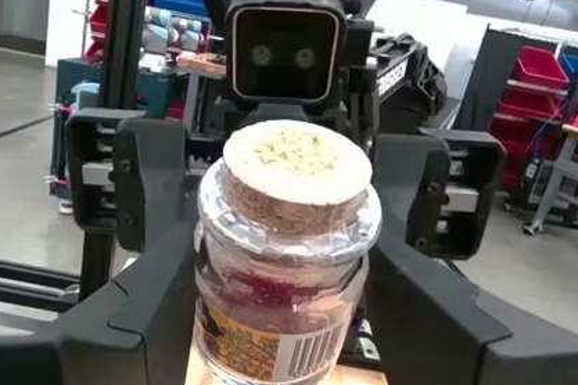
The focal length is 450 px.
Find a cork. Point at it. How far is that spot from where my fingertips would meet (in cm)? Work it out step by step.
Where the fingertips would meet: pixel (282, 246), depth ≈ 10.9 cm
Cork: pixel (297, 173), depth ≈ 8.9 cm
Ahead = object depth - fingertip depth = 8.9 - 10.9 = -2.0 cm
Right of the fingertips ≈ 0.1 cm
Down from the fingertips ≈ -1.8 cm
Straight-line distance = √(ahead² + right² + down²) = √((-2.0)² + 0.1² + (-1.8)²) = 2.7 cm
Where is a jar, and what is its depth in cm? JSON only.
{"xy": [282, 248], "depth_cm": 8.6}
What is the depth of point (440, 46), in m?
4.429
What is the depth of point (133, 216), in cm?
18.6
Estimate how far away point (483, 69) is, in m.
3.957
